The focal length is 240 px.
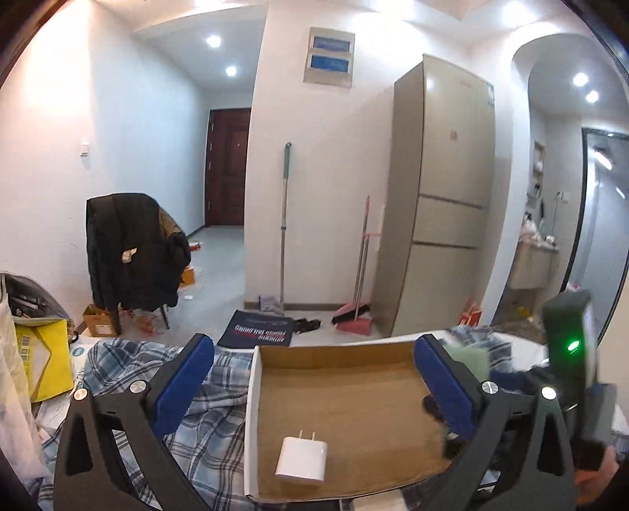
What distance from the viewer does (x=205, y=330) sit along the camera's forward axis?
1.450m

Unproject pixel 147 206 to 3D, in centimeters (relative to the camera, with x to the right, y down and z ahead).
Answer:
(-87.5, -30.8, 102.4)

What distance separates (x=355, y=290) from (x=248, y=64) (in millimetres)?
2984

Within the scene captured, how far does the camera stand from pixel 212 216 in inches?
157.17

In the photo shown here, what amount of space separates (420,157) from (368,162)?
1.551ft

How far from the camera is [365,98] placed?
1.305 m

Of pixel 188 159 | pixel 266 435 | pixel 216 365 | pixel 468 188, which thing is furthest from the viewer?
pixel 188 159

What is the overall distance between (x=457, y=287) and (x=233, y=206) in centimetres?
368.9

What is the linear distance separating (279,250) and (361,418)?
4.700 feet

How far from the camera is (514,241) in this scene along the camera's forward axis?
130.3 cm

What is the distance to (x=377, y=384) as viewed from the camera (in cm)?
27.6

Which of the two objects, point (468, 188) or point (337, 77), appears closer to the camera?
point (468, 188)

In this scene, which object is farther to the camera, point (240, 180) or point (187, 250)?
point (240, 180)

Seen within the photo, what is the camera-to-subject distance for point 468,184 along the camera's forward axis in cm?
106.6

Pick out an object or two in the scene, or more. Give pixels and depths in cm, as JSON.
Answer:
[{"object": "white charger", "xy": [301, 461], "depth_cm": 15.7}]

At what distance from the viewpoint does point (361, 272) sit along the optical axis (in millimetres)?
1483

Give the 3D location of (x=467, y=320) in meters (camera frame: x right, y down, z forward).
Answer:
(1.034, 0.368, 1.363)

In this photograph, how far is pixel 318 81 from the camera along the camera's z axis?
1242mm
